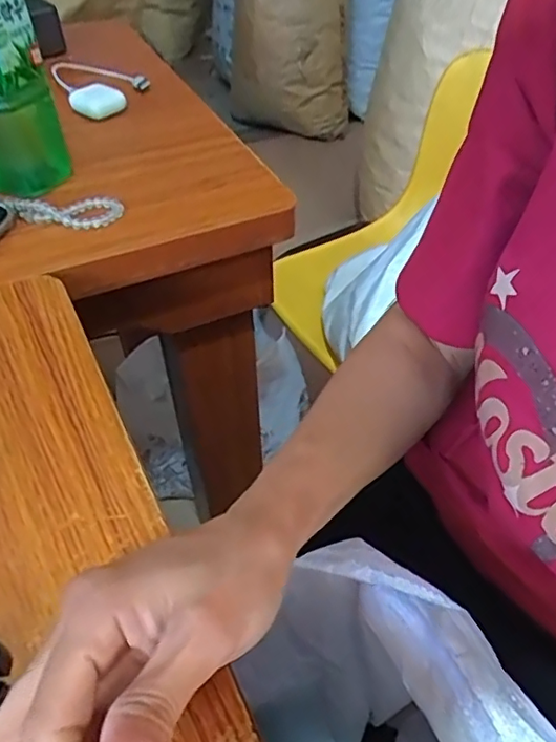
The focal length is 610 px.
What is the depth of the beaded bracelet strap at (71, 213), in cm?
47.9
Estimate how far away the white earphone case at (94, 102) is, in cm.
61.4
